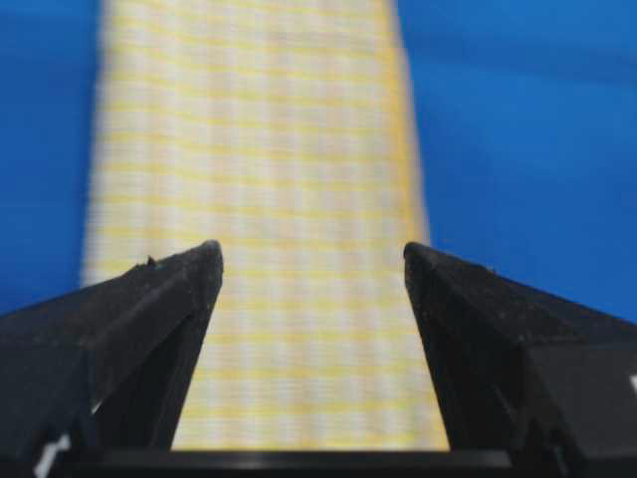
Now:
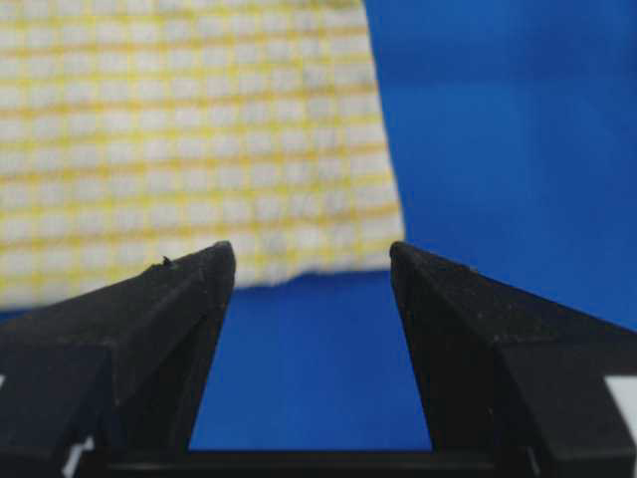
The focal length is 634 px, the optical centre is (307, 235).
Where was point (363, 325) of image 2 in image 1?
[444, 246]
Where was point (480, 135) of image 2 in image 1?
[546, 117]
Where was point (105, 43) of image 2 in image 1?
out of view
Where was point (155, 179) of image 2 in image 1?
[279, 94]
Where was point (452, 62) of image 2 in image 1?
[524, 60]
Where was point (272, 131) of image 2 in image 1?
[378, 78]
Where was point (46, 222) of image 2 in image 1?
[182, 109]
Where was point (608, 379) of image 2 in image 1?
on the gripper
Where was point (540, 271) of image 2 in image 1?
[596, 231]
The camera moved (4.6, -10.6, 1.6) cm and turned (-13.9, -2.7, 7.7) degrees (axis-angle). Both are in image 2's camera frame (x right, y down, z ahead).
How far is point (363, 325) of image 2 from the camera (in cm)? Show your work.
In image 1: (444, 246)
Lens distortion: small
Corrected for the turn = (444, 246) rotated by (13.9, 2.7, -7.7) degrees = (470, 68)
Parallax in y = 68 - 325 = -257 px
Pixels from centre = 68 - 235 = -167 px
Depth = (focal length * move down - pixels from centre * move ahead) / parallax = (634 * (-10.6) - (-167) * 1.6) / (-257) = (-6720.4 - (-267.2)) / (-257) = -6453.2 / (-257) = 25.1 cm
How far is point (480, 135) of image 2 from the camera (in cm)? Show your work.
In image 1: (546, 117)
Lens distortion: small
Corrected for the turn = (546, 117) rotated by (13.9, 2.7, -7.7) degrees = (572, -95)
Parallax in y = -95 - 135 = -230 px
Pixels from centre = -95 - 235 = -330 px
Depth = (focal length * move down - pixels from centre * move ahead) / parallax = (634 * (-10.6) - (-330) * 1.6) / (-230) = (-6720.4 - (-528)) / (-230) = -6192.4 / (-230) = 26.9 cm
